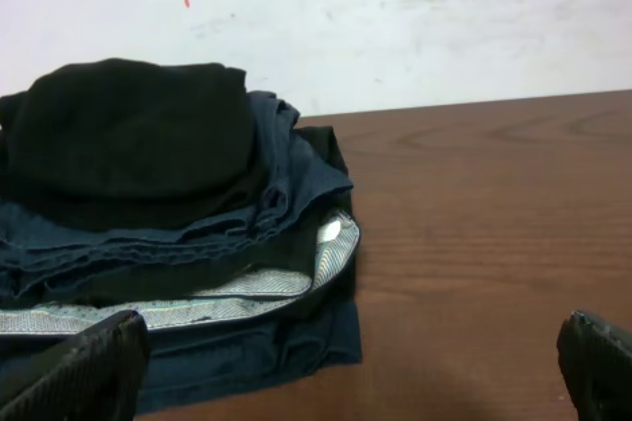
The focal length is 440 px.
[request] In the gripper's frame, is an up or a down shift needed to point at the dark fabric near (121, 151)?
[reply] It's down.
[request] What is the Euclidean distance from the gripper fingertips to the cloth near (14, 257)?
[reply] The cloth near (14, 257) is 0.251 meters away.
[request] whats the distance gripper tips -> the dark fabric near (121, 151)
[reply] Approximately 0.266 meters.
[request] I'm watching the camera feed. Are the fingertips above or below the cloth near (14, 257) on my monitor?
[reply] In the camera image, the fingertips are below the cloth near (14, 257).
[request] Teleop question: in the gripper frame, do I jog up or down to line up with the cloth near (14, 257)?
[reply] It's down in the gripper's frame.
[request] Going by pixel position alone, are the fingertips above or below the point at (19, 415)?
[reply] In the shot, the fingertips are above the point at (19, 415).
